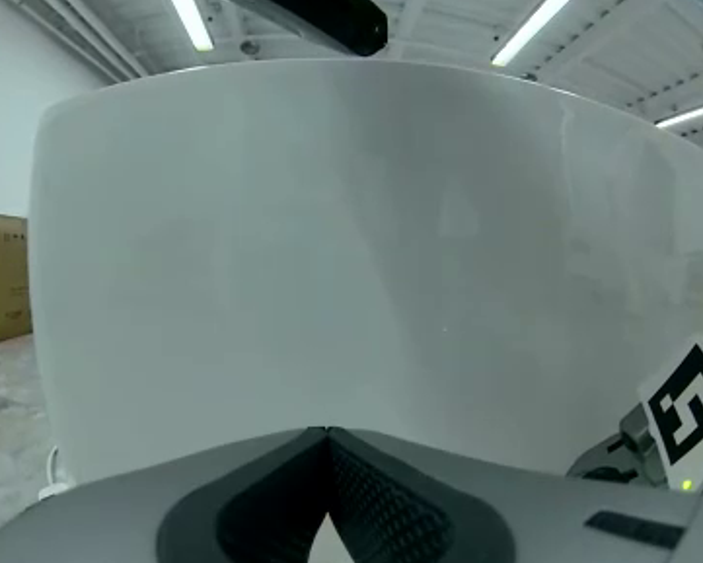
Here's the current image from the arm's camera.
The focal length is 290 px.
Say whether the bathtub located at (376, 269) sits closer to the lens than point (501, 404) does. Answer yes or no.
Yes.
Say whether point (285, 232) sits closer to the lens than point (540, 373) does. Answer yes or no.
Yes.
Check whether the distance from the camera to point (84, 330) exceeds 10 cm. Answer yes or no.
Yes.
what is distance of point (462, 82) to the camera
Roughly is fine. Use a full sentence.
Point (462, 82) lies at roughly 25 cm from the camera.
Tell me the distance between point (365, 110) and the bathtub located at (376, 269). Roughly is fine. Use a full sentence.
Measured in 3D, the distance from point (365, 110) to the bathtub located at (376, 269) is 15 cm.
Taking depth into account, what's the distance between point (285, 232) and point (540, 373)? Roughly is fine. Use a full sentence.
A straight line from point (285, 232) to point (540, 373) would be 32 cm long.
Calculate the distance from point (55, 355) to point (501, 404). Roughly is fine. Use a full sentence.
Taking depth into account, point (55, 355) and point (501, 404) are 53 cm apart.
